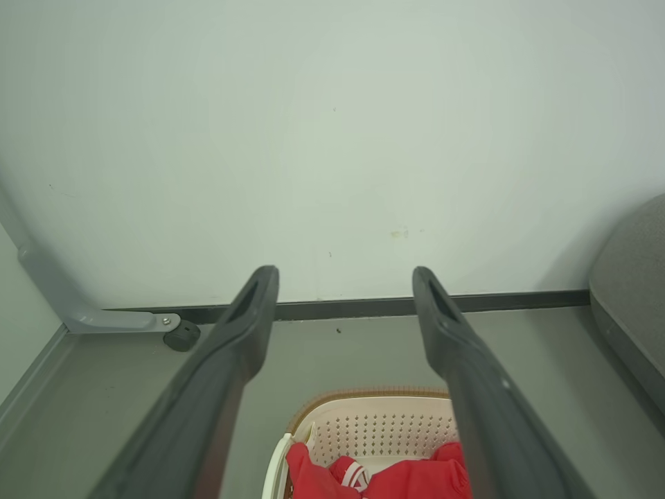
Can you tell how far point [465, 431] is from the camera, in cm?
6.8 cm
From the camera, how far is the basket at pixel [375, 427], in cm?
45.1 cm
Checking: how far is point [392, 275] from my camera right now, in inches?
26.2 in
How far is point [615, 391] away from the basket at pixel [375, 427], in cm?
47.0 cm
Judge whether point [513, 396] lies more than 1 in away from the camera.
yes
